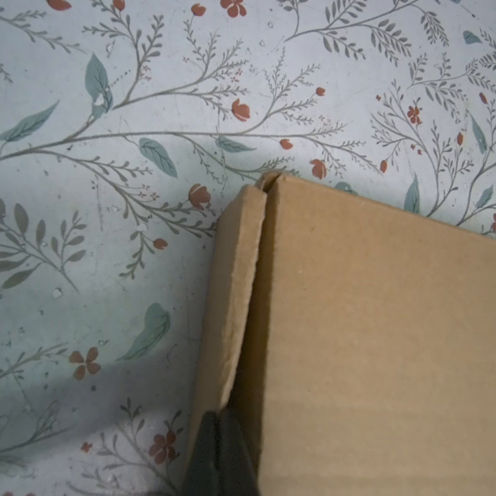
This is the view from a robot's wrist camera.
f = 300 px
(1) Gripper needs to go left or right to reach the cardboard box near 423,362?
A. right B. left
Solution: A. right
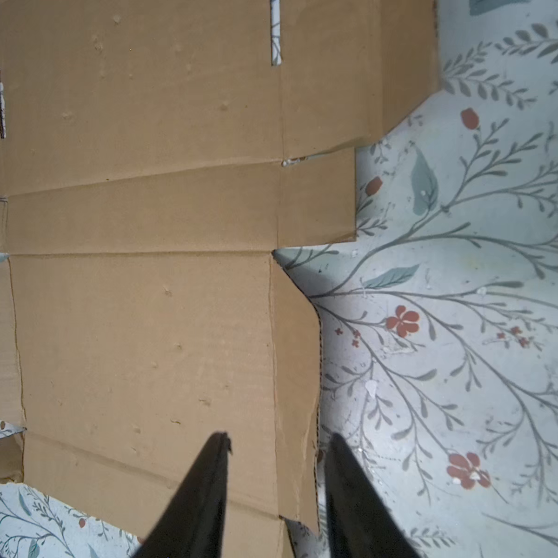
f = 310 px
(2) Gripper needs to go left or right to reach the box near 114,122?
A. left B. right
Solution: A. left
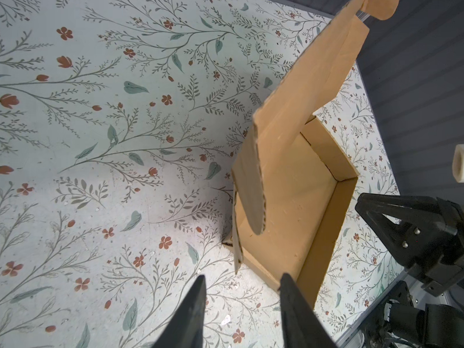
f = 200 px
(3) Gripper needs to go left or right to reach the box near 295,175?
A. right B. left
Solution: A. right
